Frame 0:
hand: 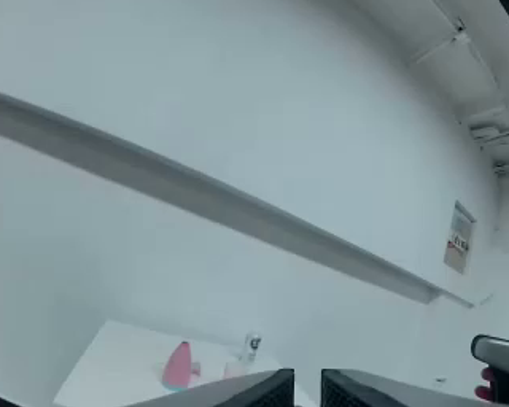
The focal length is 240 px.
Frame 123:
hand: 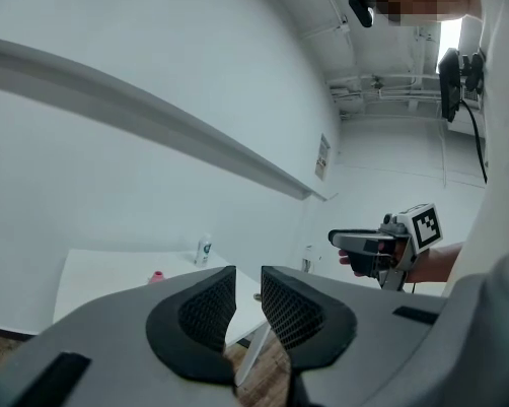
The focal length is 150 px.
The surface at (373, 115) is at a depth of 213cm.
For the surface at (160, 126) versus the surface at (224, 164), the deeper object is the surface at (224, 164).
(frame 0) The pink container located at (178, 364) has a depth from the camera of 64cm.
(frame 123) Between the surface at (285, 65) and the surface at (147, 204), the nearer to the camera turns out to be the surface at (147, 204).
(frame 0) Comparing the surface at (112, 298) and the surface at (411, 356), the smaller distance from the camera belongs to the surface at (112, 298).
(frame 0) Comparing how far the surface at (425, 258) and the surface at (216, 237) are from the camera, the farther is the surface at (425, 258).
